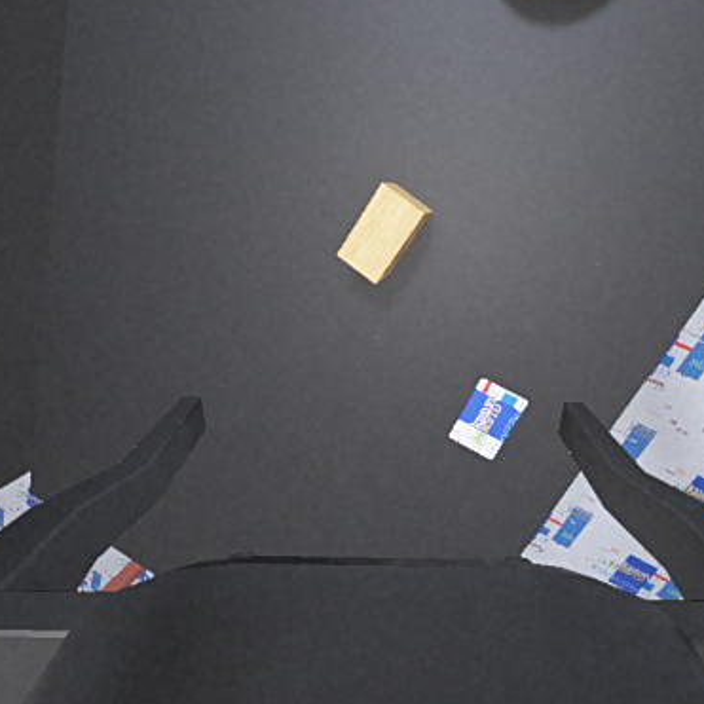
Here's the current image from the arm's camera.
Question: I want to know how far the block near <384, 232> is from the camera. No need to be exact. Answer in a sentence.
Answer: It's 37 centimeters away.

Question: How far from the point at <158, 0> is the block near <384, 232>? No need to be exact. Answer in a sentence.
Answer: That's roughly 37 centimeters.

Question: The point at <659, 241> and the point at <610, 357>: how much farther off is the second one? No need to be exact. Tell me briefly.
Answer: 5 centimeters behind.

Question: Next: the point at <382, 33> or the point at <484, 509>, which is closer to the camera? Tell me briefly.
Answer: the point at <382, 33>

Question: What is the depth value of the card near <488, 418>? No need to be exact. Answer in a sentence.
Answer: I'd say 46 centimeters.

